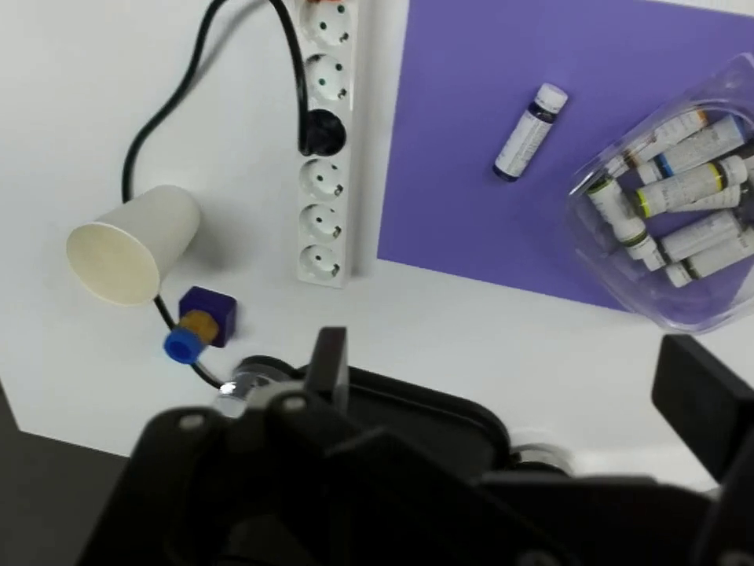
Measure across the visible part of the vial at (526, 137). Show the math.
Real span ≈ 8.0 cm
Edge pixels: (502, 178), (556, 87)
Span in the image = √((556 − 502)² + (178 − 87)²) = 106 px
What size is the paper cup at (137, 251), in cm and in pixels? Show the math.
Real span ≈ 11.9 cm
Edge pixels: (81, 280), (199, 220)
Span in the image = √((199 − 81)² + (280 − 220)²) = 132 px
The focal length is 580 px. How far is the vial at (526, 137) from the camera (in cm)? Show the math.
Depth = focal length × real span ÷ span in the image = 580 × 8.0 ÷ 106 = 43.8 cm
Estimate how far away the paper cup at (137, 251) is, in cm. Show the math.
Depth = focal length × real span ÷ span in the image = 580 × 11.9 ÷ 132 = 52.3 cm
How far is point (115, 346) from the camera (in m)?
0.73
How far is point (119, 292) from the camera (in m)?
0.53
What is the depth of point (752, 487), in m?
0.09
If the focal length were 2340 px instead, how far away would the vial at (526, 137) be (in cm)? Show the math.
Depth = focal length × real span ÷ span in the image = 2340 × 8.0 ÷ 106 = 176.6 cm
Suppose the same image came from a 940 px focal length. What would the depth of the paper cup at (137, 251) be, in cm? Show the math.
Depth = focal length × real span ÷ span in the image = 940 × 11.9 ÷ 132 = 84.7 cm
